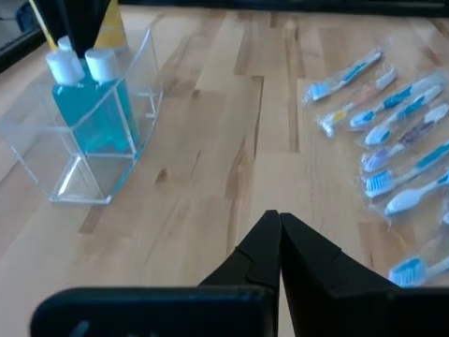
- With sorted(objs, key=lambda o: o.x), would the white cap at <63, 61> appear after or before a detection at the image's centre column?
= before
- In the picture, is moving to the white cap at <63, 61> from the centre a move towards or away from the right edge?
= away from
